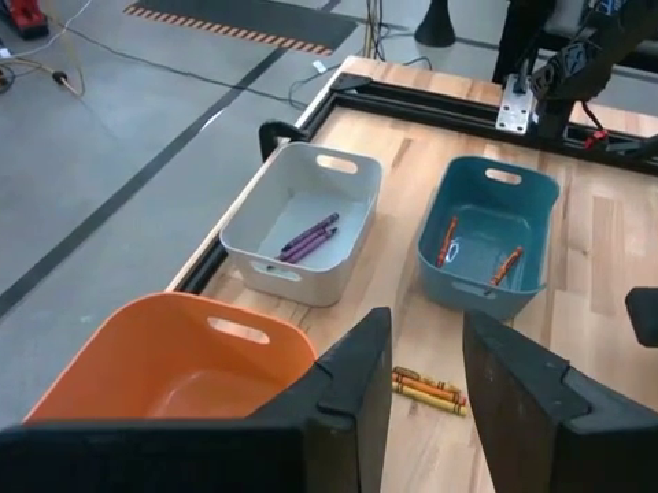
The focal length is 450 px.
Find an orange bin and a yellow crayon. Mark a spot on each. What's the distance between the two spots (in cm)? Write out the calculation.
Orange bin: pixel (188, 356), depth ≈ 43.3 cm
Yellow crayon: pixel (447, 406), depth ≈ 44.4 cm
Offset across the image ≈ 26.0 cm
Depth offset = 44.4 - 43.3 = 1.1 cm
Straight-line distance = √(offset across the image² + depth offset²) = √(26.0² + 1.1²) = 26.0 cm
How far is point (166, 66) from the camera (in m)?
2.458
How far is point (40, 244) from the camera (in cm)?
163.5
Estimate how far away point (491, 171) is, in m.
0.657
